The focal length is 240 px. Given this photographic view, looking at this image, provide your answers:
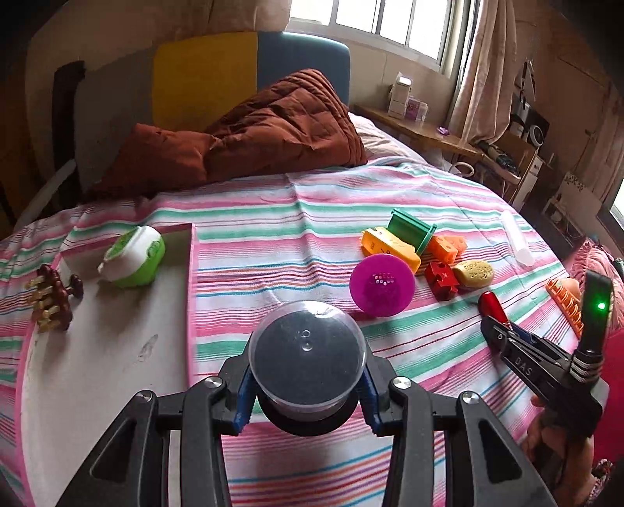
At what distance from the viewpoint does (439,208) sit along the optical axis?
1.238 feet

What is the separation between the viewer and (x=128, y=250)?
150 mm

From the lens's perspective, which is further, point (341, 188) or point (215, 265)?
point (341, 188)

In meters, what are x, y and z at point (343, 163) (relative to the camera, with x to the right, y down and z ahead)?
(0.068, -0.204, 0.416)

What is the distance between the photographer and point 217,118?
0.674 metres

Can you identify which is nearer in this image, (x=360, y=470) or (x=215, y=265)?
(x=360, y=470)

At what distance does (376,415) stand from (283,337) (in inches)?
1.68

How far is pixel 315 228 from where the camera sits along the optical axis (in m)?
0.278

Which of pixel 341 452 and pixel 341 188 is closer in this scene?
pixel 341 452

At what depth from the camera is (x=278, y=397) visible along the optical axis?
0.071 metres

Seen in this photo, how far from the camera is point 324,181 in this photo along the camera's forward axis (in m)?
0.350

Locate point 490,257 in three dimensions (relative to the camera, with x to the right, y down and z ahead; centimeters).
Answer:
(29.4, -2.4, 30.2)

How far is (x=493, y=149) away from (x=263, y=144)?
1678 millimetres

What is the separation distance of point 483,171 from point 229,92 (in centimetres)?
165.4

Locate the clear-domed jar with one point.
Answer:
(308,359)

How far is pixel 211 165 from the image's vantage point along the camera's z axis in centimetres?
30.7

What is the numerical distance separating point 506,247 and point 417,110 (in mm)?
1083

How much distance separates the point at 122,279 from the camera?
158 millimetres
